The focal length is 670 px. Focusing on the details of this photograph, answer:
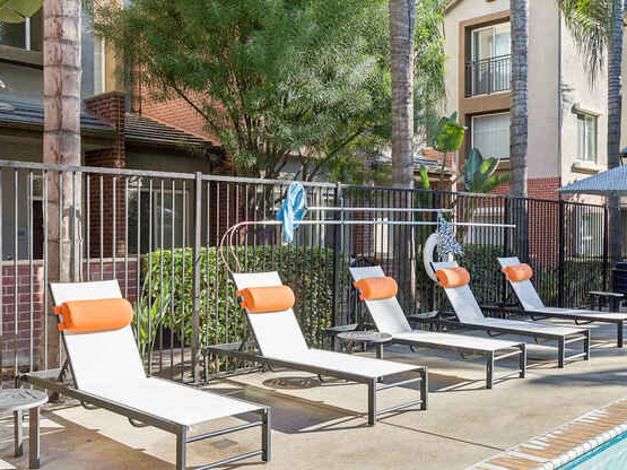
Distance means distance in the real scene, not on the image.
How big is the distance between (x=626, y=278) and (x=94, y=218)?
33.3 ft

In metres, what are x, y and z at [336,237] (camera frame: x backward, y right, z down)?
(-8.53, 0.29, 0.04)

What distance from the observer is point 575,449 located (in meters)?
4.89

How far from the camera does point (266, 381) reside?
719 centimetres

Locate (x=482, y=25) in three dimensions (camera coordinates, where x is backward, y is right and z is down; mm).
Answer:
(-25233, 6328, -7829)

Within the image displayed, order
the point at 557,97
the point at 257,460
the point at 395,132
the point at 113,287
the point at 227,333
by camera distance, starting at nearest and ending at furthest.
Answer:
the point at 257,460, the point at 113,287, the point at 227,333, the point at 395,132, the point at 557,97

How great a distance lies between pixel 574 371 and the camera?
7843mm

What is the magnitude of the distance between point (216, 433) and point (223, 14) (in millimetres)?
7936

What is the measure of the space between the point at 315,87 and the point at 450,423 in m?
6.89

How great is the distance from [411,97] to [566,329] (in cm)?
437

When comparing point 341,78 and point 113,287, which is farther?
point 341,78

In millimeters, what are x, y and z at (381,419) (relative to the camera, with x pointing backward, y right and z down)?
(-5771, 581, 1583)

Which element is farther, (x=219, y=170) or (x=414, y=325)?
(x=219, y=170)

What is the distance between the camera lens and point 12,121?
1156cm

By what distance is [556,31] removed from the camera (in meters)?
22.6

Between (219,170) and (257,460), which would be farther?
(219,170)

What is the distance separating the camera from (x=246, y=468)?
4.56 m

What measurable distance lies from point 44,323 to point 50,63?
2400mm

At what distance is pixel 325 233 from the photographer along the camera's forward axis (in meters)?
8.70

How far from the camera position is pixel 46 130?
6269mm

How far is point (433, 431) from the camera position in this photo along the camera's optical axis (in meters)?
5.44

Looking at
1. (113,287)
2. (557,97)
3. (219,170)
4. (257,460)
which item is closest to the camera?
(257,460)

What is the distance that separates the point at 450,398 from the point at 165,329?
550cm
